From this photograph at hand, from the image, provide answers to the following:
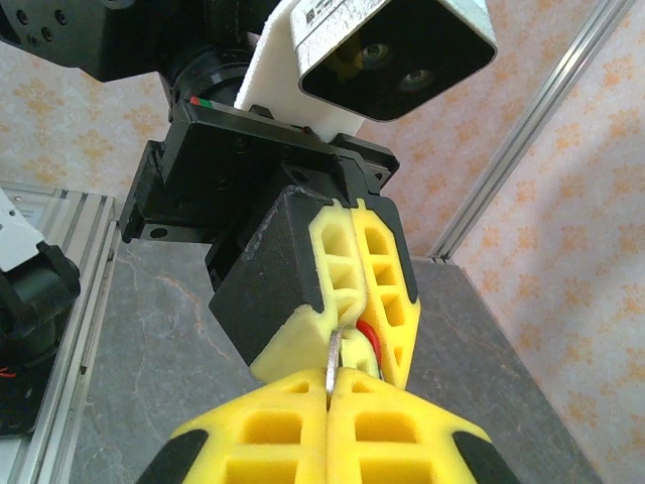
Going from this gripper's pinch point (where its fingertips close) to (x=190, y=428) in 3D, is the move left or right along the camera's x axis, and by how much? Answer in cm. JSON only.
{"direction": "left", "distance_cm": 2.3}

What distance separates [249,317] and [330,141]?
79 mm

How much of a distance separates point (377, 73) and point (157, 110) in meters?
0.593

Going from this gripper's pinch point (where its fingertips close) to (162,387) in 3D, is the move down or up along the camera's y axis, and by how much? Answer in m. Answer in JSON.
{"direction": "down", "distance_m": 0.143}

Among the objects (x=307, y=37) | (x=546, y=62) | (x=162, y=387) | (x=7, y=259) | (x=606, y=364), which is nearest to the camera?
(x=307, y=37)

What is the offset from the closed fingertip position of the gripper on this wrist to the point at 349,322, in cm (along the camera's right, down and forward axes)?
(0.6, -1.1, 2.3)

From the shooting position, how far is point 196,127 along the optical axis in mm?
106

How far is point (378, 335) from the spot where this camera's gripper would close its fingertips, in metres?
0.031

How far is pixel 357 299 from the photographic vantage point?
0.118m

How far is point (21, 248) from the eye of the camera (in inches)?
14.12

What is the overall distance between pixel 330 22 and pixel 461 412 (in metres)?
0.623

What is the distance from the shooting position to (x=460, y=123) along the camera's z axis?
75.5 centimetres

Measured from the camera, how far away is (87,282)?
0.541m

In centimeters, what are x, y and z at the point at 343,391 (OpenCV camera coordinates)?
(0.3, 3.0, 7.8)

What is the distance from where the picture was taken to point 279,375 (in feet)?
0.378

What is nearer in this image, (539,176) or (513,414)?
(513,414)

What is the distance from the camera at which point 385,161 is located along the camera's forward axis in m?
0.177

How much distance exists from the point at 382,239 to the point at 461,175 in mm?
768

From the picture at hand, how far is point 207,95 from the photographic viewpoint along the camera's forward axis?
0.161 meters

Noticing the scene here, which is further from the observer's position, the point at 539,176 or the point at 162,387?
the point at 539,176

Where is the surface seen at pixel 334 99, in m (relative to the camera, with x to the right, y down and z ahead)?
(0.002, -0.040, 0.114)

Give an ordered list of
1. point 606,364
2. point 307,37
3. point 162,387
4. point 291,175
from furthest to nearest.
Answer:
point 606,364, point 162,387, point 291,175, point 307,37

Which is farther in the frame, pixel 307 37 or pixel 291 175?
pixel 291 175

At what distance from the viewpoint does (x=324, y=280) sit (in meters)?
0.110

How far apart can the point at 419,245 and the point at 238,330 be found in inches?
34.22

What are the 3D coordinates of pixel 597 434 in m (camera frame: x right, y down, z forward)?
(0.423, 0.305, 0.610)
